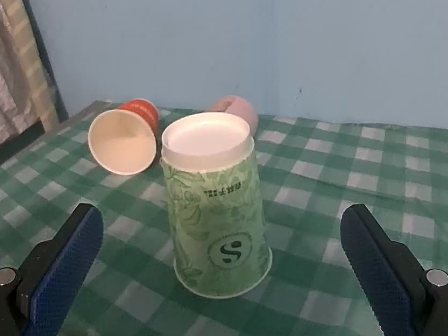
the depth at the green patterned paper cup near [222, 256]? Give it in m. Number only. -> 0.224
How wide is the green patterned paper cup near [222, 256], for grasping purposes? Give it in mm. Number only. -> 65
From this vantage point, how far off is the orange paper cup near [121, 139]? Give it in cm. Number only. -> 42.8
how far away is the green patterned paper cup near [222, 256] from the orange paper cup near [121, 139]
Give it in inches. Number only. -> 10.1
